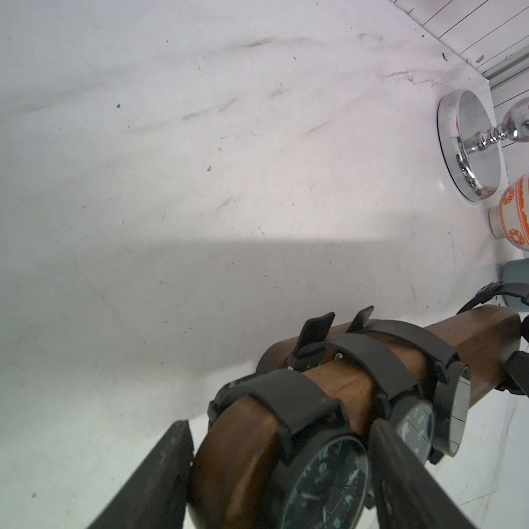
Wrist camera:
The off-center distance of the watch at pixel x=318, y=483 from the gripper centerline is one centimetre to the right.
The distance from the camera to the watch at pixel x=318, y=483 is eight centimetres.
